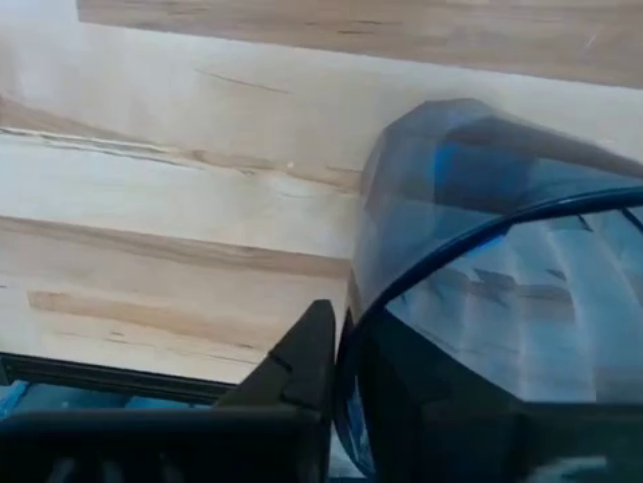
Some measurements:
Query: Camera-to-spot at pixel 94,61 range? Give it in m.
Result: 0.161m
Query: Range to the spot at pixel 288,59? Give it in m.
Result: 0.160m
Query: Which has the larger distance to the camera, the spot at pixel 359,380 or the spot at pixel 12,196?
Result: The spot at pixel 12,196
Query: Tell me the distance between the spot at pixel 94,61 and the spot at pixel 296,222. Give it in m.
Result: 0.102m
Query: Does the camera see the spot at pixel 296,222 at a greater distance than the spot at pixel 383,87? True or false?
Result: True
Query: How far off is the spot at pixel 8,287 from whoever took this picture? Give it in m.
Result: 0.221m
